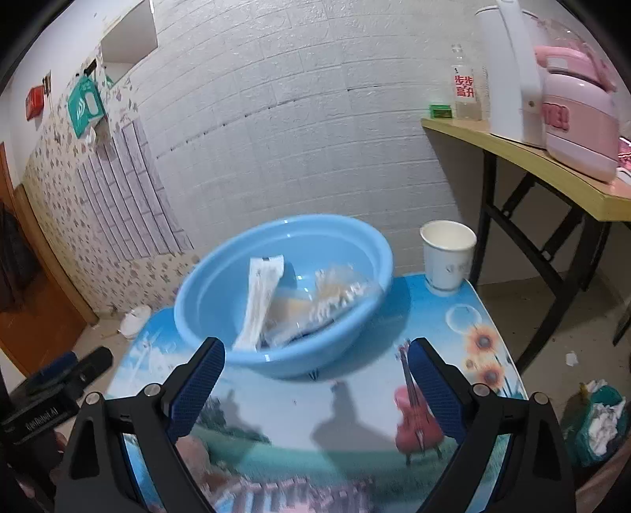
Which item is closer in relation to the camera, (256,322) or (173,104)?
(256,322)

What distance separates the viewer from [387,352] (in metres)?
0.255

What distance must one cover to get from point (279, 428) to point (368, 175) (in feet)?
2.204

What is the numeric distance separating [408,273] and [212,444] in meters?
0.844

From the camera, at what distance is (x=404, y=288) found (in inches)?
13.09

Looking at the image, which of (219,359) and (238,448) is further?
(238,448)

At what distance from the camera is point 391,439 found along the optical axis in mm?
173

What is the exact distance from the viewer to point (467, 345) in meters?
0.229

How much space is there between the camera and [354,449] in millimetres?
173

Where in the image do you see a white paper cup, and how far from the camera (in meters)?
[448,256], 0.253 meters

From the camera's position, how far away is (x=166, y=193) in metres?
0.758

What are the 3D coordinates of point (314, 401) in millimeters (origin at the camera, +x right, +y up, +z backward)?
(-2, -135, -224)

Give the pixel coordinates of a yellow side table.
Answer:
(532, 158)

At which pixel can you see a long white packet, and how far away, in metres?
[262,296], 0.298 metres

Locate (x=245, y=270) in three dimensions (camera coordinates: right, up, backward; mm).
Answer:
(-110, 0, -362)

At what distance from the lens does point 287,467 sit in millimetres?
167

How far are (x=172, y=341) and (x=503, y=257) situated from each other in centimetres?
111.0

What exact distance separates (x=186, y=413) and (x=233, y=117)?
75.7 cm

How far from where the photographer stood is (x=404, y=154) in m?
0.612

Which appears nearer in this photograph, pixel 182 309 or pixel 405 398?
pixel 405 398
